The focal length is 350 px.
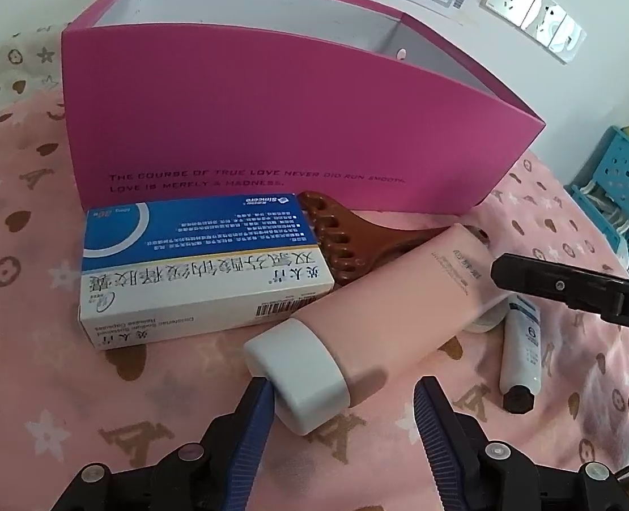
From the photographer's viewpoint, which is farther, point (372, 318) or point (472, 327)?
point (472, 327)

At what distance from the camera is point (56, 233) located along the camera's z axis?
6.01 inches

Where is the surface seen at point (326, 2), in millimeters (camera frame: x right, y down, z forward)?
(5, -273, 303)

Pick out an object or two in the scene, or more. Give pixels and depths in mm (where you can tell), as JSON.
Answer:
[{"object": "blue-and-white medicine carton", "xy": [196, 265], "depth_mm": 135}, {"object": "open magenta box", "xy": [287, 123], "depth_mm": 161}, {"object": "pink tube", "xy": [390, 305], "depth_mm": 146}, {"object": "pink patterned cloth", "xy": [4, 350]}]

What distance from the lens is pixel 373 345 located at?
131 millimetres

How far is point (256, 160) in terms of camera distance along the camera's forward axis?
0.174 metres

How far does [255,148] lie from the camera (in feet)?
0.551

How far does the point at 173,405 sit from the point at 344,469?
0.072m

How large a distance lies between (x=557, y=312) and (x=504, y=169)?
0.393 feet

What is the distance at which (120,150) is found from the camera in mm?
141

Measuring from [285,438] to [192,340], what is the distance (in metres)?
0.057

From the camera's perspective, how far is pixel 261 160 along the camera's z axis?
17.5 centimetres

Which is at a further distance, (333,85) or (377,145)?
(377,145)

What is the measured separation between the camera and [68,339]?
121 millimetres

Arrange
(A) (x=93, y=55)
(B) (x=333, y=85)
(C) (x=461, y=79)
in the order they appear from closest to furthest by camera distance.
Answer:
(A) (x=93, y=55) < (B) (x=333, y=85) < (C) (x=461, y=79)

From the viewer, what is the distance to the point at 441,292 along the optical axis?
159 millimetres

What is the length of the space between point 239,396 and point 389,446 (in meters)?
0.067

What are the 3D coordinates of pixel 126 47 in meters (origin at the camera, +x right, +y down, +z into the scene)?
(-0.074, -0.083, 0.104)
